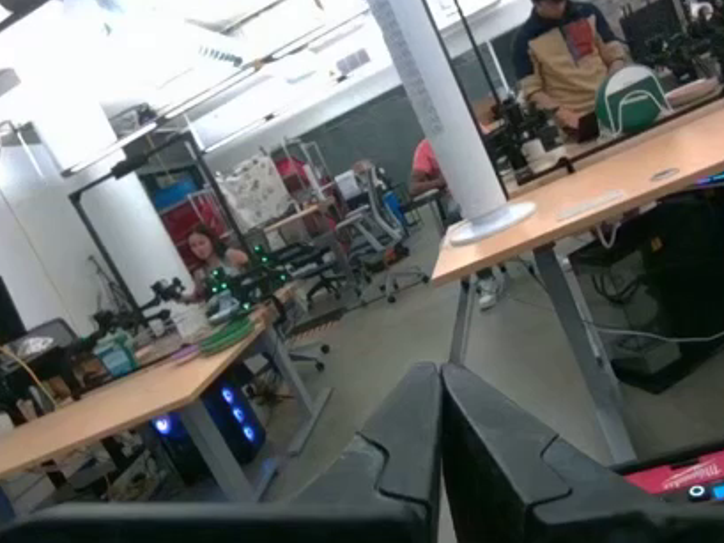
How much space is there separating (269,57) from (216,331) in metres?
3.015

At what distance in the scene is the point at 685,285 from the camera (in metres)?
1.931

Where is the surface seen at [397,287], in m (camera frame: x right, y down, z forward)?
(0.308, 0.139, 4.910)

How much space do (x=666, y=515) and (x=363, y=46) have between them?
5240 mm

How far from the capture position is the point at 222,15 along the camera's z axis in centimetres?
493.7

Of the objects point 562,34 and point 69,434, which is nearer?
point 69,434

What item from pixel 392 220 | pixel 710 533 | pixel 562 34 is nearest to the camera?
pixel 710 533

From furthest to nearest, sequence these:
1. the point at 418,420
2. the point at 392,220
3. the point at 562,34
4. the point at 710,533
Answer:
the point at 392,220 > the point at 562,34 > the point at 418,420 > the point at 710,533

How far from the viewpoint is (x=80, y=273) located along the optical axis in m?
5.159

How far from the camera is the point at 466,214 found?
1.834 meters

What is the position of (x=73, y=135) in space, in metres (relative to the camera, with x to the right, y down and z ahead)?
(-2.419, -1.143, 4.935)

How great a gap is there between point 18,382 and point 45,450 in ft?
4.042

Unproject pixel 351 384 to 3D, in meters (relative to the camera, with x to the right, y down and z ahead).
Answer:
(-0.060, 0.683, 3.444)

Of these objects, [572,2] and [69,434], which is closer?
[69,434]

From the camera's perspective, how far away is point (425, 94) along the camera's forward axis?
5.622 feet

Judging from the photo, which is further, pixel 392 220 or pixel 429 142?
pixel 392 220

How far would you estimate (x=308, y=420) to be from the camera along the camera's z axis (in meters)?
3.191

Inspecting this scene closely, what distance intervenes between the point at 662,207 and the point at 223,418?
223.9 centimetres

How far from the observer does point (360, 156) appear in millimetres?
5107

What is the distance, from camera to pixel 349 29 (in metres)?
4.879

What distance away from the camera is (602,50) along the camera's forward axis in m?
2.815

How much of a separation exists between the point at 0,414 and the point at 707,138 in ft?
11.966

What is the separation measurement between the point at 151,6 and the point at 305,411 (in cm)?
355.7
